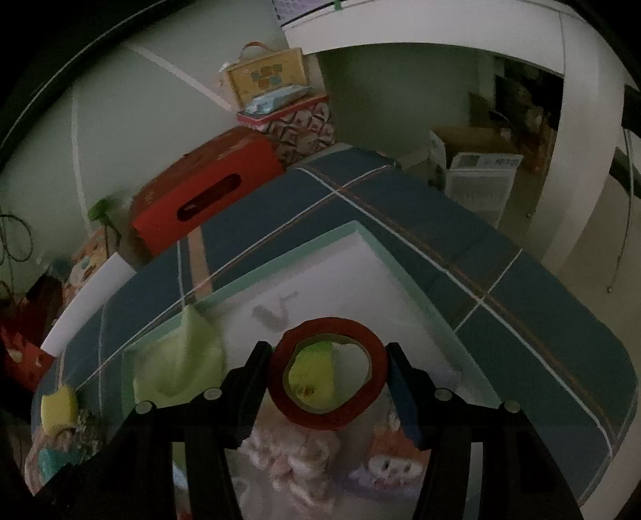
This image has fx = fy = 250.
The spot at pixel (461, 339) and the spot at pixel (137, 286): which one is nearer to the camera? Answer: the spot at pixel (461, 339)
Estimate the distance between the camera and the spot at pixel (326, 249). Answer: ~22.5 cm
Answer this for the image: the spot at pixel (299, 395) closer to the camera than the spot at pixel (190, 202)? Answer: yes
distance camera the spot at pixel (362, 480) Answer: ~10.5 cm
